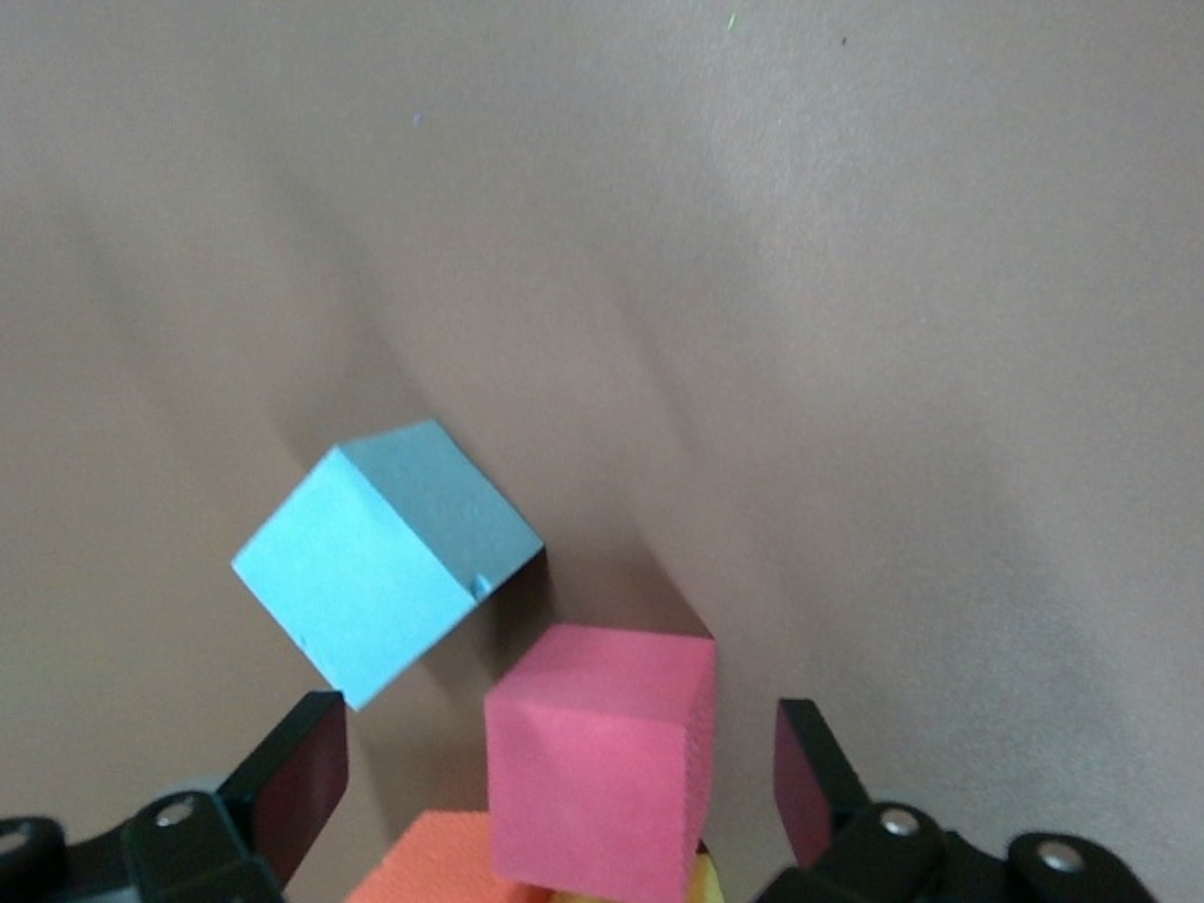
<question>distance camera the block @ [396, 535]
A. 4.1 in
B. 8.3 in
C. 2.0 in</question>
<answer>B</answer>
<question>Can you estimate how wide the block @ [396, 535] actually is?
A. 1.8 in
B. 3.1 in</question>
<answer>B</answer>
